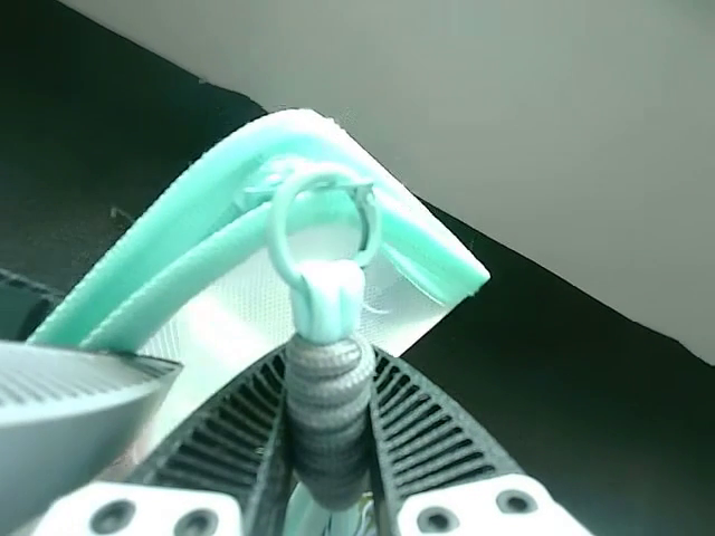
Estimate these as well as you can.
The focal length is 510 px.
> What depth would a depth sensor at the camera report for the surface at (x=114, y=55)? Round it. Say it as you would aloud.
Forty-five centimetres.
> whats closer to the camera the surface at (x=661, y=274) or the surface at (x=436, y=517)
The surface at (x=436, y=517).
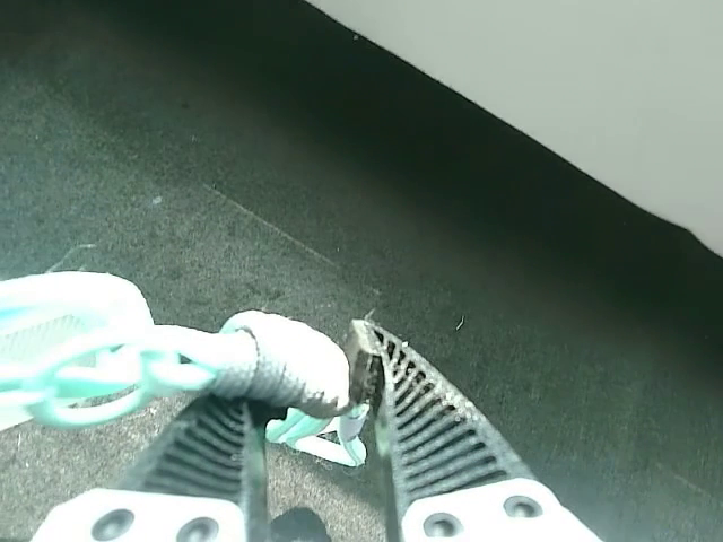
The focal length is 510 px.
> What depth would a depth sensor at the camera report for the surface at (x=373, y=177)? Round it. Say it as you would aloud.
Twenty-seven centimetres.
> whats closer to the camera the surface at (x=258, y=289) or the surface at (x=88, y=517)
The surface at (x=88, y=517).
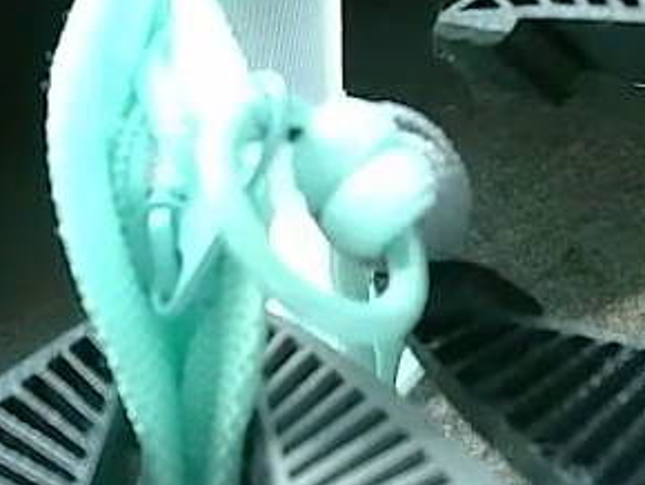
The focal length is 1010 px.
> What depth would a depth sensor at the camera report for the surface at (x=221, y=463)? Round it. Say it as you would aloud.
Eleven centimetres.
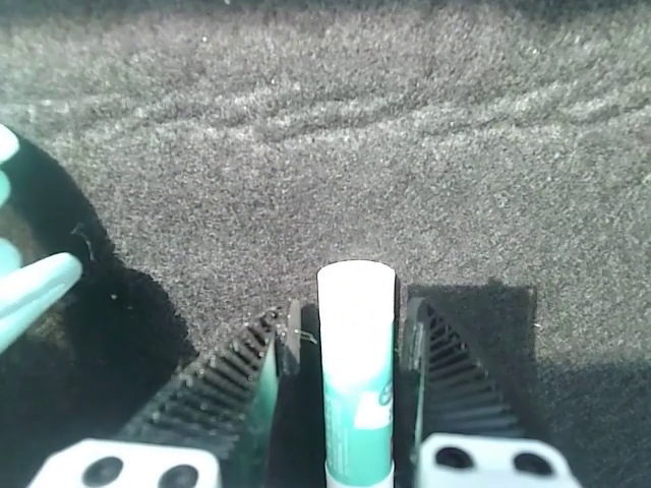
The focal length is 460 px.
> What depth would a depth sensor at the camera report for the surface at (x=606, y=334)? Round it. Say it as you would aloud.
Fourteen centimetres.
